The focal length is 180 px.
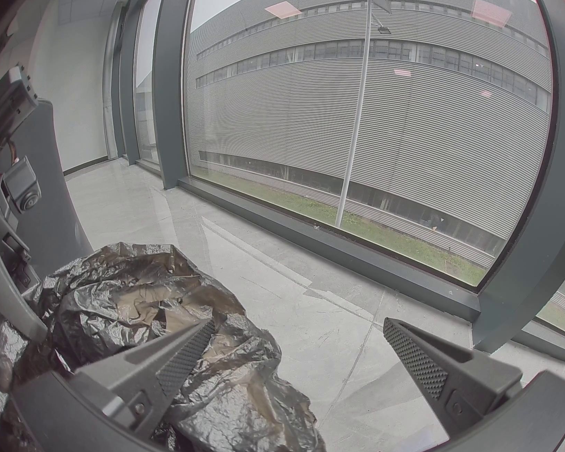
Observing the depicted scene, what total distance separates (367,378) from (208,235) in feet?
1.69

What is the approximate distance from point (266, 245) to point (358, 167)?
0.31 meters

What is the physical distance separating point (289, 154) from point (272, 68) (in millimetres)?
269

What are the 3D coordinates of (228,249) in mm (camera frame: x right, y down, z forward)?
(-143, 61, 465)

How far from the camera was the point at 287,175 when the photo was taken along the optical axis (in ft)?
1.78

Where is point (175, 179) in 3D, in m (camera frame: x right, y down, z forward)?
(-0.568, -0.245, 0.863)

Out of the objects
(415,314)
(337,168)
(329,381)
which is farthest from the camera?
(337,168)

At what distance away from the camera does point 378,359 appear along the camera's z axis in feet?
0.74

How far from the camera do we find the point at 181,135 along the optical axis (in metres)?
0.79

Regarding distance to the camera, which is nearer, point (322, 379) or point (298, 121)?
point (322, 379)

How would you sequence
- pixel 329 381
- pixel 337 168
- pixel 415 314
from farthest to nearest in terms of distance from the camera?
1. pixel 337 168
2. pixel 415 314
3. pixel 329 381

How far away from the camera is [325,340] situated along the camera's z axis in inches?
10.40

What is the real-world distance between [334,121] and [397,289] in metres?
0.43

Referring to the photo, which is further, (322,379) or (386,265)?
(386,265)

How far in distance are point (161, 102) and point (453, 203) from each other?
1124 mm

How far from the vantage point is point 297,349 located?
25.3 cm

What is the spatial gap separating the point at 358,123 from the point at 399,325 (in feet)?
1.39

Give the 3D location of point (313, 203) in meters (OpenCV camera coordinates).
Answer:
(0.092, -0.067, 0.523)

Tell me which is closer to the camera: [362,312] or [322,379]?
[322,379]

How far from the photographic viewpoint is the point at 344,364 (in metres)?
0.23

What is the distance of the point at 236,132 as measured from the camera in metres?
0.60

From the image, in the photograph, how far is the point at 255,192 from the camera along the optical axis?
2.161 ft

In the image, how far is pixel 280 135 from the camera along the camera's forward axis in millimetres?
504
